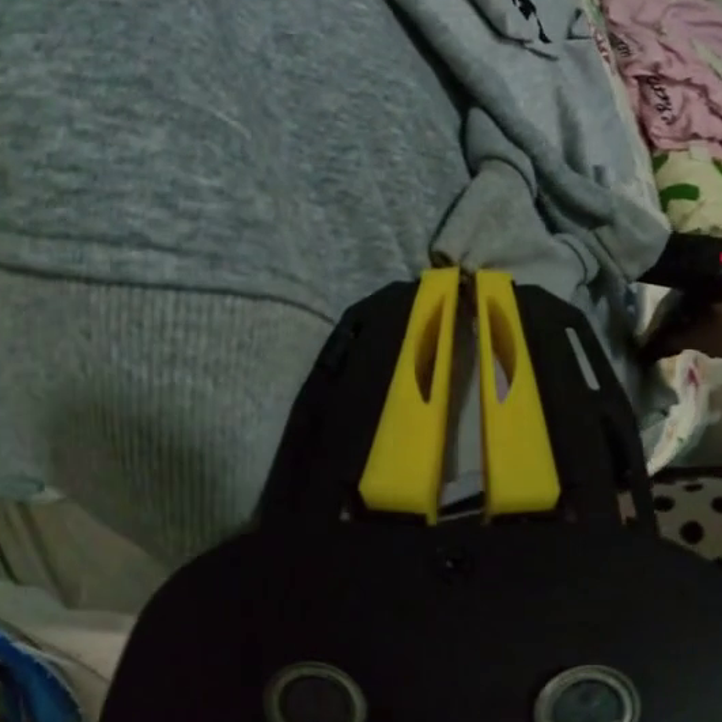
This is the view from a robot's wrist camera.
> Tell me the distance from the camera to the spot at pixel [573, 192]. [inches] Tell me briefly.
Maybe 11.1 inches.
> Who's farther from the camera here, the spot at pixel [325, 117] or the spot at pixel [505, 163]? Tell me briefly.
That's the spot at pixel [505, 163].
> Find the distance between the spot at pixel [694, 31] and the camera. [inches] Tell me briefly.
Depth: 28.7 inches.
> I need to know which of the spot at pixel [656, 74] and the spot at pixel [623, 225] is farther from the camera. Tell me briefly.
The spot at pixel [656, 74], I'd say.
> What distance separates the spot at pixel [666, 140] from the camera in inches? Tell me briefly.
Close to 32.1 inches.
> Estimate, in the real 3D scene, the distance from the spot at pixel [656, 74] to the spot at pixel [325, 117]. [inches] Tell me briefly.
They're about 51.5 inches apart.
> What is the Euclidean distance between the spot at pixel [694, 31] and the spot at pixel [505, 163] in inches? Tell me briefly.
That's roughly 67.7 inches.
